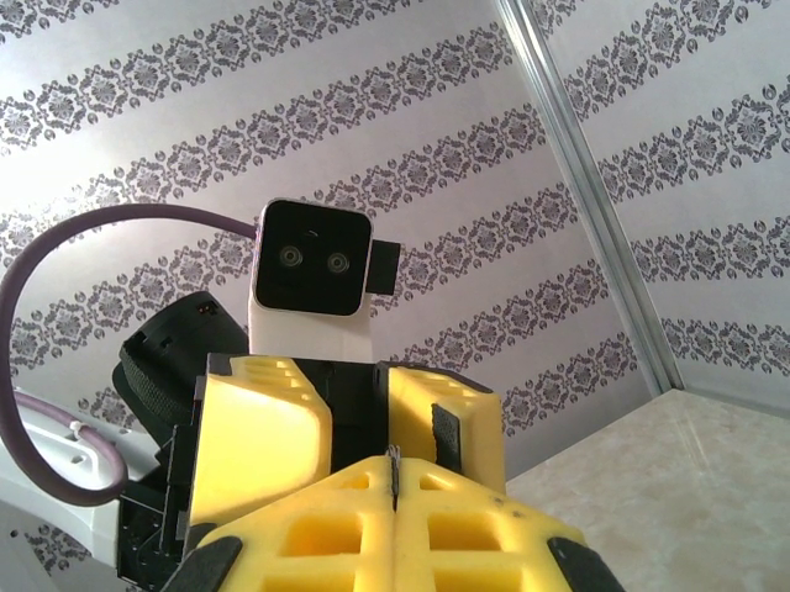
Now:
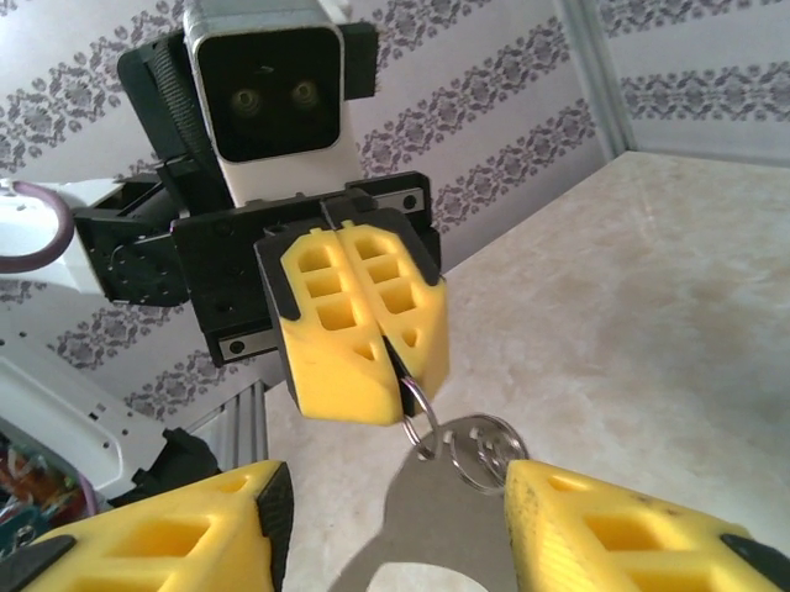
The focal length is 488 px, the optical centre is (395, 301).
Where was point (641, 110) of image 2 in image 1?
[684, 350]
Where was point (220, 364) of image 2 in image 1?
moved
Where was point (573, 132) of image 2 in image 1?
[614, 363]
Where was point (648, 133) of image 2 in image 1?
[694, 374]
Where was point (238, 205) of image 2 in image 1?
hidden
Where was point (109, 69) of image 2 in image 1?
[184, 271]
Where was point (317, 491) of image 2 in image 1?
out of view
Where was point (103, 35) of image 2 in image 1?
[187, 244]
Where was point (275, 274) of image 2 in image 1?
moved
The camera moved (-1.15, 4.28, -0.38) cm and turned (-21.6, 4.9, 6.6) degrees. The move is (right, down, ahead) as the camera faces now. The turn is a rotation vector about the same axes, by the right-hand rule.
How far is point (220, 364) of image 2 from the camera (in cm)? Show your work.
Same point in image 1: it moved, so can't triangulate
Depth by eye ≈ 19.8 cm
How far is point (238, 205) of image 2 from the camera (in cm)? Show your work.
Same point in image 1: hidden, so can't triangulate
Depth by eye ≈ 17.7 cm
